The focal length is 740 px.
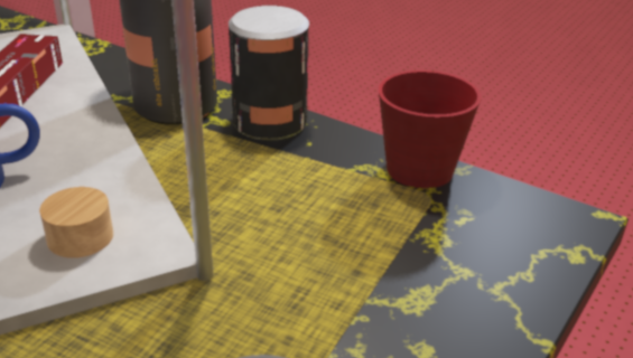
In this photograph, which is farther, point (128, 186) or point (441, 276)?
point (128, 186)

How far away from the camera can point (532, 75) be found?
273.8cm

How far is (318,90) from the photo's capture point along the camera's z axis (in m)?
2.608

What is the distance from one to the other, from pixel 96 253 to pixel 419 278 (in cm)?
24.0

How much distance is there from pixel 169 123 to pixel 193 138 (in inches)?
10.44

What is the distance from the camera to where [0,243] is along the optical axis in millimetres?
547

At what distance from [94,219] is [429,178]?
0.928ft

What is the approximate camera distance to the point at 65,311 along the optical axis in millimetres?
502

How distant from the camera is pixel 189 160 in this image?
48.1 centimetres

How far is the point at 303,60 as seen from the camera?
0.678 meters

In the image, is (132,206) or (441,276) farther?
(132,206)

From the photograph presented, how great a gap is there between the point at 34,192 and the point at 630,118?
7.469 ft

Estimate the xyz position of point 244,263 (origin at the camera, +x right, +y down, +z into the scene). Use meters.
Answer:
(-0.054, 0.064, 0.555)

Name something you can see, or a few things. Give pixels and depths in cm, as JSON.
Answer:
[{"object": "can", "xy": [269, 72], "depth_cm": 66.4}, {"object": "jar", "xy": [158, 35], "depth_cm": 67.1}]

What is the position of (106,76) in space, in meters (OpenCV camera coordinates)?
(-0.235, -0.115, 0.818)

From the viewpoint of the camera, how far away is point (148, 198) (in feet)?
1.970

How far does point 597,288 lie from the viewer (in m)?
1.770
